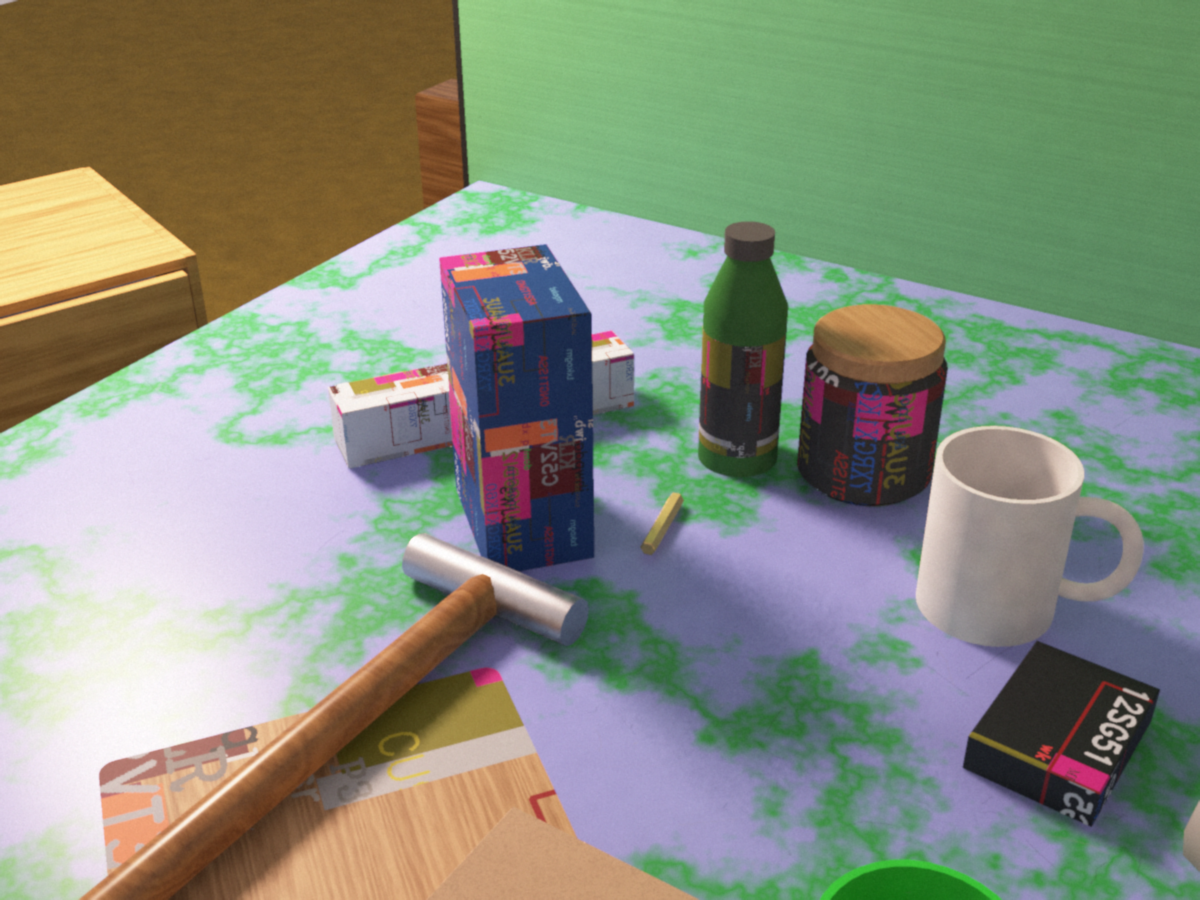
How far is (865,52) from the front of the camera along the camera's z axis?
3.453 ft

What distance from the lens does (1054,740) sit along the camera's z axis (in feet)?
2.109

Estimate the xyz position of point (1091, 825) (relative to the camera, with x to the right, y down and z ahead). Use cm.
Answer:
(22.5, 17.2, 62.6)

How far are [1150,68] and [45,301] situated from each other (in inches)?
38.26

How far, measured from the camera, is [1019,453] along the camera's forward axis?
0.750 metres

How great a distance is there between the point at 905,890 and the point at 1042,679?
23.1 centimetres

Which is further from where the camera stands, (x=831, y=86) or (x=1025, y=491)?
(x=831, y=86)

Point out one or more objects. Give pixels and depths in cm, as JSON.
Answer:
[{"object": "jar", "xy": [872, 404], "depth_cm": 80.2}, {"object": "bottle", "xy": [743, 356], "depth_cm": 83.0}]

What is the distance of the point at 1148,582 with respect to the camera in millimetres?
781

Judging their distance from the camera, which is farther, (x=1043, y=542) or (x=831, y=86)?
(x=831, y=86)

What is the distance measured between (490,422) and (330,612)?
14.2 cm

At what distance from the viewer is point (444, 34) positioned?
4.792 m

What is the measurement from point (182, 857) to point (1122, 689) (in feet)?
1.472

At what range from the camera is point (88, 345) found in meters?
1.316

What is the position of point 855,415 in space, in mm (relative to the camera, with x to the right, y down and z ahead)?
(151, -20, 810)

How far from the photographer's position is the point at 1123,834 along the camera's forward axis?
2.045 feet

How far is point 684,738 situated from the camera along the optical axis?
2.222 feet
